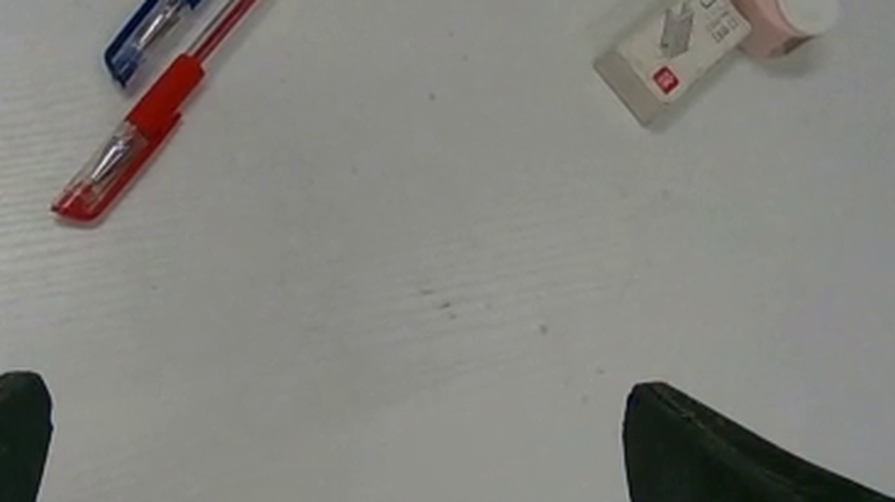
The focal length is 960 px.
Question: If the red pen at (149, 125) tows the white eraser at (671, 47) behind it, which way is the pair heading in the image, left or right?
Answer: Left.

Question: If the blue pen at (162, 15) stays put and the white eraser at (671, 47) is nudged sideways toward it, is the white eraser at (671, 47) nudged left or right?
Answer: Left.

